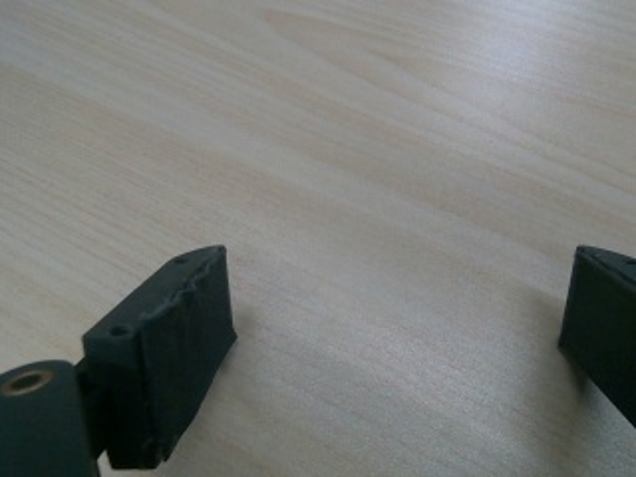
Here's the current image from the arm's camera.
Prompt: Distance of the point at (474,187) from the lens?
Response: approx. 0.121 m

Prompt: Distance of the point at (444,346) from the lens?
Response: approx. 0.101 m

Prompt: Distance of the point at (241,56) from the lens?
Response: approx. 0.154 m

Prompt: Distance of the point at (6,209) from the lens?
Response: approx. 0.130 m

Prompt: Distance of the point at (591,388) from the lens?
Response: approx. 0.093 m

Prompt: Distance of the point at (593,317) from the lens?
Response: approx. 0.074 m

